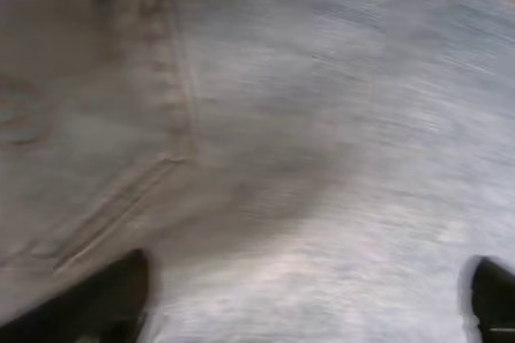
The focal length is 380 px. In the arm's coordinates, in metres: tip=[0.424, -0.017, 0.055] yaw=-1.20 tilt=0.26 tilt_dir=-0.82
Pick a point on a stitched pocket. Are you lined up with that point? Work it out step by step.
Stitched pocket: pixel (69, 158)
Spot straight below the gripper: (274, 166)
Offset right in the picture ≈ -0.072 m
Offset up in the picture ≈ 0.010 m
Picture right, in the arm's axes = (cos(yaw), sin(yaw)) = (cos(-1.20), sin(-1.20)) = (0.362, -0.932)
Picture up, in the arm's axes = (-sin(yaw), cos(yaw)) = (0.932, 0.362)
Move = offset right · picture right + offset up · picture up = -0.072 · (0.362, -0.932) + 0.010 · (0.932, 0.362) = (-0.017, 0.071) m
Target = tip + move = (0.424, -0.017) + (-0.017, 0.071) = (0.407, 0.054) m
Distance to move = √((-0.017)² + 0.071²) = 0.073 m
Lined up (within 0.02 m)? 0.073 ≥ 0.02, so no
